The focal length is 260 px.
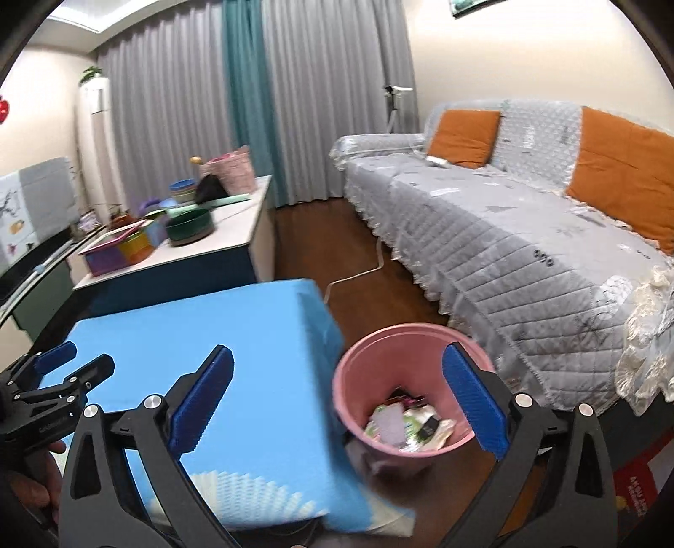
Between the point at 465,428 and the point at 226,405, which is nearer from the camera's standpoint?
the point at 226,405

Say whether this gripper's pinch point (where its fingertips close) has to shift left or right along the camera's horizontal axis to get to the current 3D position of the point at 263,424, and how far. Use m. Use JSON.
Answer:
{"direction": "left", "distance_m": 0.092}

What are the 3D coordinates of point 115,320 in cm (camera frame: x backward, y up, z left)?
(-48.1, -11.2, 57.3)

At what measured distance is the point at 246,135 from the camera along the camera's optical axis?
1895mm

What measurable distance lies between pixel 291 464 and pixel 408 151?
1.992 meters

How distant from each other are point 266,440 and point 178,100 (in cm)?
258.0

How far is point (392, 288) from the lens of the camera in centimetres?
105.5

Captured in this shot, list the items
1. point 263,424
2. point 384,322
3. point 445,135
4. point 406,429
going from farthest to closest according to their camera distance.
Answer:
point 445,135, point 384,322, point 406,429, point 263,424

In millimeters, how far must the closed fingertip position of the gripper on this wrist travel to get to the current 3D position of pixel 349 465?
247

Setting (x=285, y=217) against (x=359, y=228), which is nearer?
(x=359, y=228)

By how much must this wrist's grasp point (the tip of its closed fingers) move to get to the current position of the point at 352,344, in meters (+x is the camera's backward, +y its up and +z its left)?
(-0.687, -0.181, -0.050)

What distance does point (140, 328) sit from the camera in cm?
45.1

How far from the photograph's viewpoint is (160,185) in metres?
1.914

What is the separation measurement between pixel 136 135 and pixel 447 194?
2.620 m

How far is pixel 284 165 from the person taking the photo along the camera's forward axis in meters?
2.116

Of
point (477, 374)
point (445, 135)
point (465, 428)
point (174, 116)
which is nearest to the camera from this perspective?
point (477, 374)

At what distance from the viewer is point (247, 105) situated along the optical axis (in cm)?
174.6

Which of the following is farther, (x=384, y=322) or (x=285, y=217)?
(x=285, y=217)

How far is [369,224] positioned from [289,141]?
1.255 m

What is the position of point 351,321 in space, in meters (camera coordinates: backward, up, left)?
(-0.915, -0.157, -0.051)

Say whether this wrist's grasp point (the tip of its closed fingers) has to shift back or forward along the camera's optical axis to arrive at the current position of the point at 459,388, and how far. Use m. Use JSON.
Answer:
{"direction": "back", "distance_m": 0.039}

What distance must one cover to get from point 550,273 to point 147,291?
2.848 feet

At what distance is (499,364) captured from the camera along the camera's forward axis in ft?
1.675

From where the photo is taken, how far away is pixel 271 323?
17.56 inches

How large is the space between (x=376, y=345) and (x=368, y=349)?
19mm

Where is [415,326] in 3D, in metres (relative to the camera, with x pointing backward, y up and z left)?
(-0.448, -0.090, -0.141)

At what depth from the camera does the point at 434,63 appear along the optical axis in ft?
4.828
